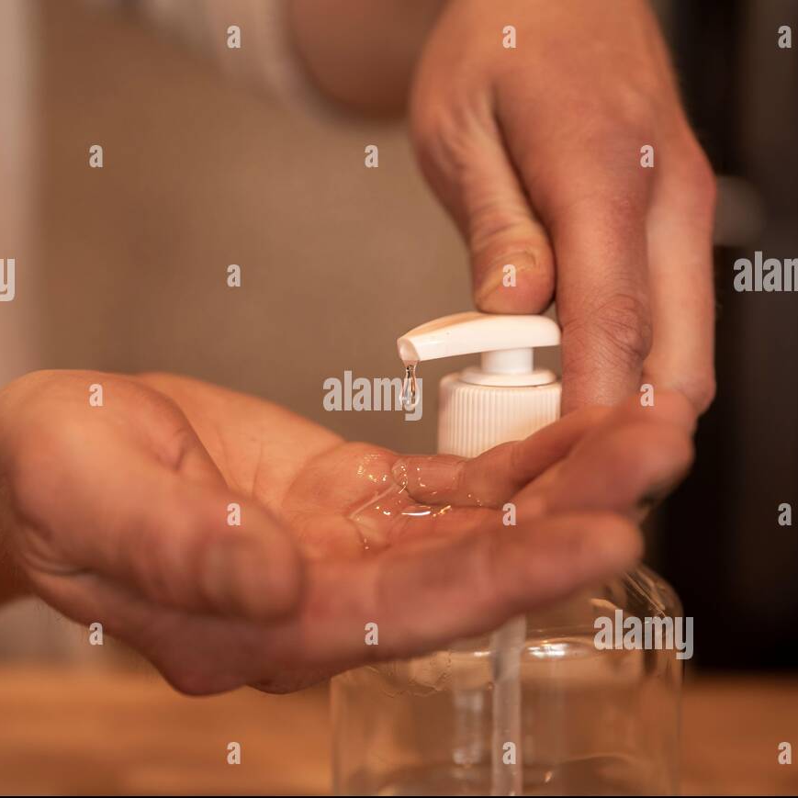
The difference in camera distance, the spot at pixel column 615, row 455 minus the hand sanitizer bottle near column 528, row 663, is -123 millimetres.
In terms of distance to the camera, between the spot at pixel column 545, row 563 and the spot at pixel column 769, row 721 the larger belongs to the spot at pixel column 769, row 721.
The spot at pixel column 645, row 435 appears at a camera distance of 303 millimetres.
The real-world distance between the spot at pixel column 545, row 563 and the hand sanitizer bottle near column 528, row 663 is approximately 139 millimetres.
